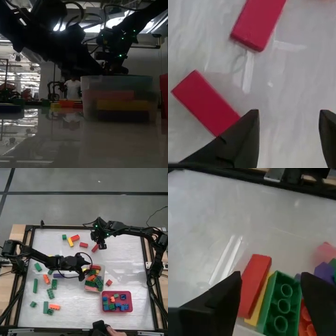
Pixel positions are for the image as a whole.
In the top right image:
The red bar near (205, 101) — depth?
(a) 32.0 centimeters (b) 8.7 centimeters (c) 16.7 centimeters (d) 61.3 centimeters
(c) 16.7 centimeters
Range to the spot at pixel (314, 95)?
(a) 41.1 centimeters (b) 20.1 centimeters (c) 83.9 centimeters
(b) 20.1 centimeters
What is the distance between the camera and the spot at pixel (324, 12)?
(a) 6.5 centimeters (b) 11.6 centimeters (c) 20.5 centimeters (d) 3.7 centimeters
(c) 20.5 centimeters
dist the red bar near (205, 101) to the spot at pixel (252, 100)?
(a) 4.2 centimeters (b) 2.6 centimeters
(a) 4.2 centimeters
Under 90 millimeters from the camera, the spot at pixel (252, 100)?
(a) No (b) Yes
(a) No
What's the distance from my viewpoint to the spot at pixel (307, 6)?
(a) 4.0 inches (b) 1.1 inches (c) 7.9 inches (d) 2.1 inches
(c) 7.9 inches
